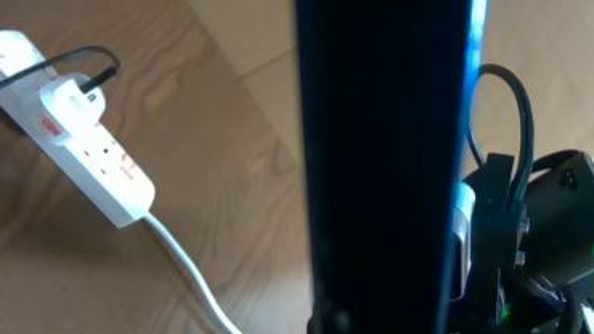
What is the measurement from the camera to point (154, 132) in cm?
67.7

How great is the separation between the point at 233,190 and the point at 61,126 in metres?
0.32

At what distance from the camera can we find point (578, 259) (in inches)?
9.08

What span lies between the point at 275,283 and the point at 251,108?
320 millimetres

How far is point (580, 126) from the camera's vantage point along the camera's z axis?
821 mm

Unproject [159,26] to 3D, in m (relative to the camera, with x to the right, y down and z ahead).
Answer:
(-0.193, -0.202, 0.793)

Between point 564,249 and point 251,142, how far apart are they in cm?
68.1

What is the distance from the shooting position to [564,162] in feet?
0.84

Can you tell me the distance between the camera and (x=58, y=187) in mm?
522

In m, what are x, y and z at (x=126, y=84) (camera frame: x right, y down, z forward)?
(-0.202, -0.099, 0.668)

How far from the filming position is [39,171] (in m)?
0.51

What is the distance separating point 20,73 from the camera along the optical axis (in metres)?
0.50

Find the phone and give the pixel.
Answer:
[389, 132]

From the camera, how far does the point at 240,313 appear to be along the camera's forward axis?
26.30 inches

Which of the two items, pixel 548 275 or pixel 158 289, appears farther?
pixel 158 289

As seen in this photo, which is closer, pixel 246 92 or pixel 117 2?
pixel 117 2

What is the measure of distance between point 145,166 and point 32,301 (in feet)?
0.71

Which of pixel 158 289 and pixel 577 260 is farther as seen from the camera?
pixel 158 289
